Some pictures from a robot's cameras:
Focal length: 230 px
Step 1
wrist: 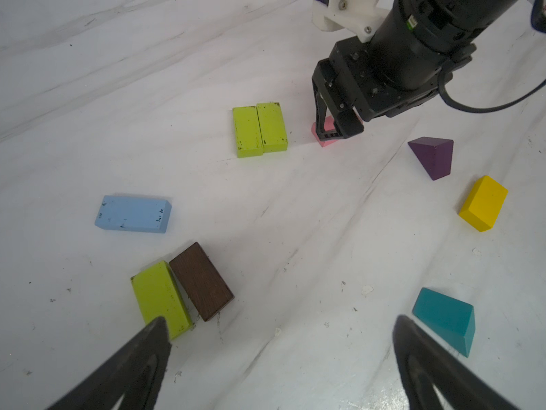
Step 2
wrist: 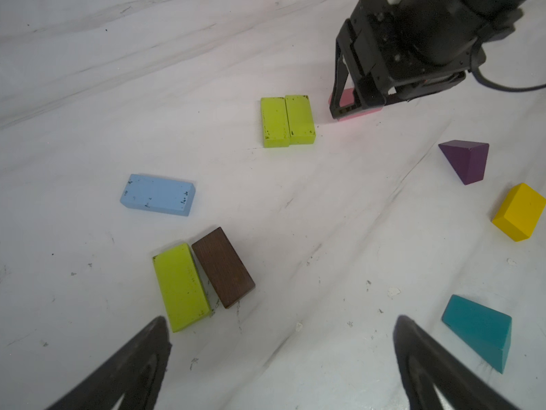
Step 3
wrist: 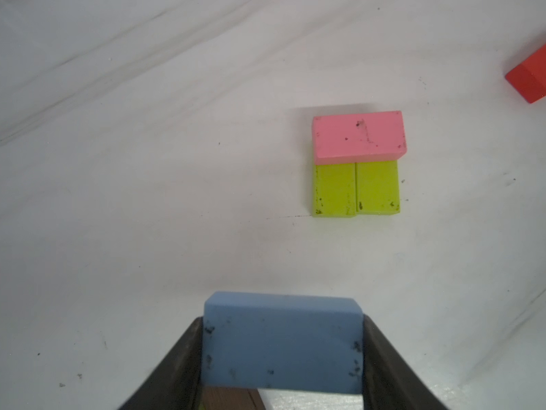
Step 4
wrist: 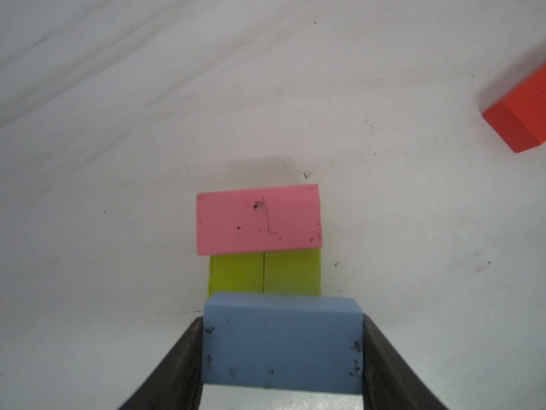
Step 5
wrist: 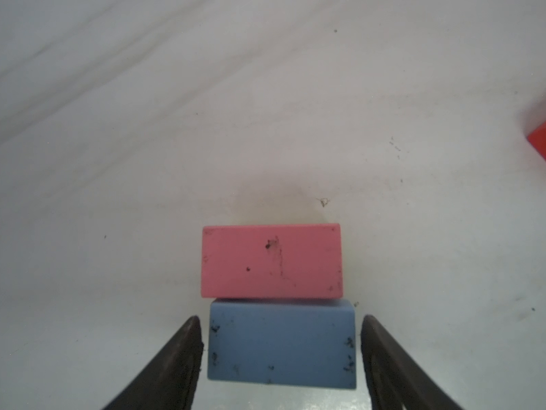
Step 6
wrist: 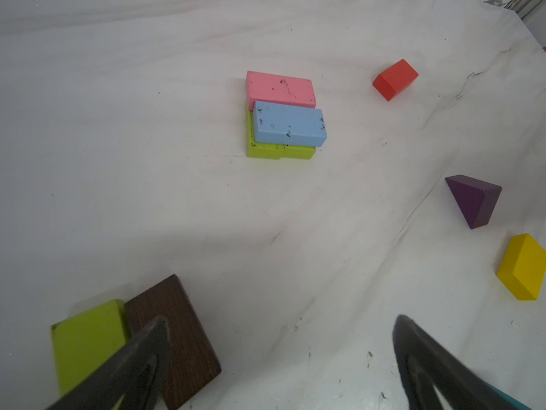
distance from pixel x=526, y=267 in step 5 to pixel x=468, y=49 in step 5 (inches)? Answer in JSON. {"value_in": 4.5}
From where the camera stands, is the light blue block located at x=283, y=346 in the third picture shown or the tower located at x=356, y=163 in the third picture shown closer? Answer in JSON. {"value": "light blue block"}
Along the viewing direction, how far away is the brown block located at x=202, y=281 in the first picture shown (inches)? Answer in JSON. {"value_in": 8.2}
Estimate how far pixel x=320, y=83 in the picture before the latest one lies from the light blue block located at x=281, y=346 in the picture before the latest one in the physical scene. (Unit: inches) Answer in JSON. {"value_in": 5.1}
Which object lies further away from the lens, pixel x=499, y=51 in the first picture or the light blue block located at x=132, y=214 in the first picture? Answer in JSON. {"value": "pixel x=499, y=51 in the first picture"}
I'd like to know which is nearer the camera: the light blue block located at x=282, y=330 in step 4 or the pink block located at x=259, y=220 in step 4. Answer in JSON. {"value": "light blue block"}
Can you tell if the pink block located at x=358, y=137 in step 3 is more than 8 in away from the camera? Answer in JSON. {"value": false}
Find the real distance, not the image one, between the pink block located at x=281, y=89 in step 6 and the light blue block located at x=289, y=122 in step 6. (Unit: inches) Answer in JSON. {"value_in": 1.3}
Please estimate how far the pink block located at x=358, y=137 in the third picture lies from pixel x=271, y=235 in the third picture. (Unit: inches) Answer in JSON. {"value_in": 3.5}
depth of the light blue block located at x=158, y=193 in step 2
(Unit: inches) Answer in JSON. {"value_in": 8.8}
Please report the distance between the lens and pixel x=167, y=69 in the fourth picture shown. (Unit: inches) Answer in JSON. {"value_in": 6.2}
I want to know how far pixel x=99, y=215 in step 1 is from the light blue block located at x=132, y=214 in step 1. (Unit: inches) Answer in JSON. {"value_in": 1.2}
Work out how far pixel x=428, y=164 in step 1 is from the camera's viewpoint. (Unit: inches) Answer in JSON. {"value_in": 11.0}
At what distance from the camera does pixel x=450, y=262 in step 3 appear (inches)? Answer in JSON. {"value_in": 6.4}
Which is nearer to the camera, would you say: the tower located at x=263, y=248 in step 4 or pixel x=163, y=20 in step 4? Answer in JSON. {"value": "tower located at x=263, y=248 in step 4"}
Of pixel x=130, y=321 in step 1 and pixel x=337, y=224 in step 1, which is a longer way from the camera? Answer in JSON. {"value": "pixel x=337, y=224 in step 1"}
